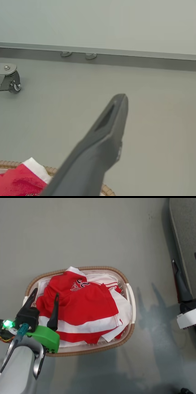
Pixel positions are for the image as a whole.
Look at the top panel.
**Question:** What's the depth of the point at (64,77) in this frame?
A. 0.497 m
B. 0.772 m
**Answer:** B

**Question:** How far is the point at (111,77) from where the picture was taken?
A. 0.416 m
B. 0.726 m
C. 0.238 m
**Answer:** B

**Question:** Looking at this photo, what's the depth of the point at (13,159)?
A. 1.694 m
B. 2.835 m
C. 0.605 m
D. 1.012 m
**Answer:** C

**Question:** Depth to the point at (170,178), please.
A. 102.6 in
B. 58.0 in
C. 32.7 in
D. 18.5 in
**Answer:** D

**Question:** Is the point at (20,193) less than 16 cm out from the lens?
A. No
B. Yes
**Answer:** A

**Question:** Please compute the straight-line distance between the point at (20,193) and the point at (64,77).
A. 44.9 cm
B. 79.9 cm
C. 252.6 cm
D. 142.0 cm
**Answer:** A

